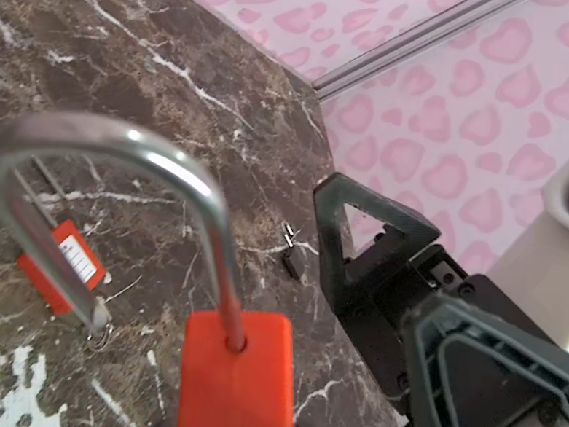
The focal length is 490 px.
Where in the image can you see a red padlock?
(239, 398)

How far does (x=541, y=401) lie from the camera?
19.2 centimetres

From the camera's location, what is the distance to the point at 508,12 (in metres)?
0.81

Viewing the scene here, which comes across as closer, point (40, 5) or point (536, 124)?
point (40, 5)

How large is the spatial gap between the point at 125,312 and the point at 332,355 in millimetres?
337

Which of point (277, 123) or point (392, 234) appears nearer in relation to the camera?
point (392, 234)

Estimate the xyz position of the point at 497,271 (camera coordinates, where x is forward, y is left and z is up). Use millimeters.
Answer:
(253, -101, -25)

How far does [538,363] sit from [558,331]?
0.163ft

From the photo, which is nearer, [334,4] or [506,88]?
[334,4]

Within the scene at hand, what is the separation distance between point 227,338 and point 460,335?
0.10 m

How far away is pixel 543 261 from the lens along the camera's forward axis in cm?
23.8

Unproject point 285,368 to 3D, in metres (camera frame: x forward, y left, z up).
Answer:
(0.092, 0.000, -0.026)

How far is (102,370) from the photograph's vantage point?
0.34 m

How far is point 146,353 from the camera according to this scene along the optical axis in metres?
0.38

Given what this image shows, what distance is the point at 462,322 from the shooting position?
170 millimetres

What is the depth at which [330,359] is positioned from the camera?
2.078 ft

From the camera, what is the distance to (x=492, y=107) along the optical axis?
2.669ft

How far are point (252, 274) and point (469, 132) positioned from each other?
1.574 feet
